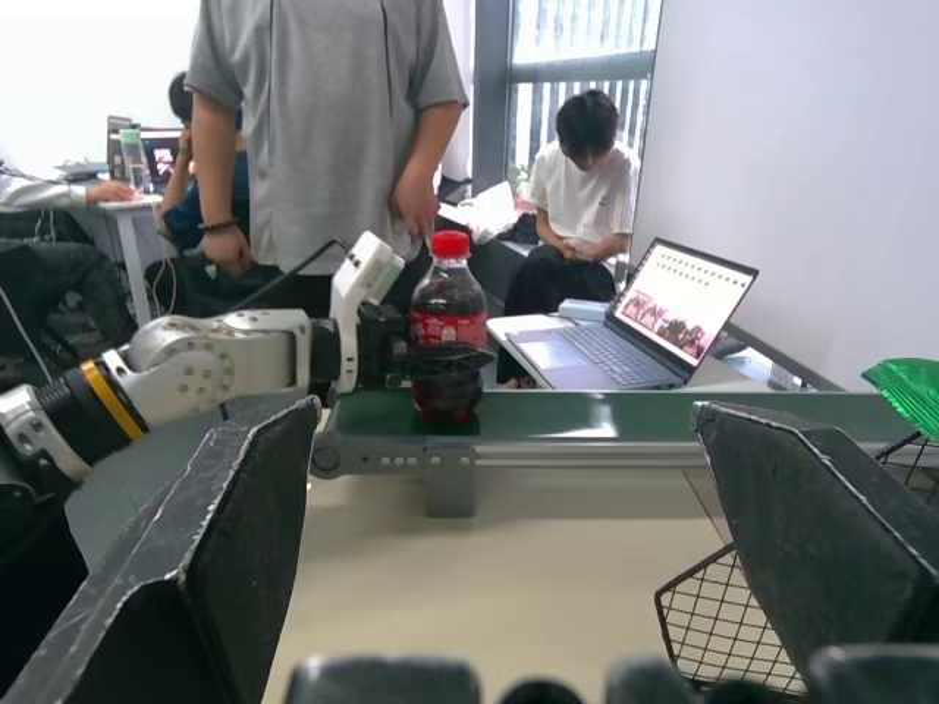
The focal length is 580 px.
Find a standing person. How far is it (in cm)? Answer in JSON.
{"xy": [322, 132], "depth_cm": 97.5}
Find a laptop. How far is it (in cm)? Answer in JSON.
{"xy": [681, 301], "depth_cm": 107.1}
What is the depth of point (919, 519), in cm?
6.2
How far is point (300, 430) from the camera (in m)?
0.089
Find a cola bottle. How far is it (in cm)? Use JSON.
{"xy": [446, 330], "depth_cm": 45.0}
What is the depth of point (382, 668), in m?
0.061
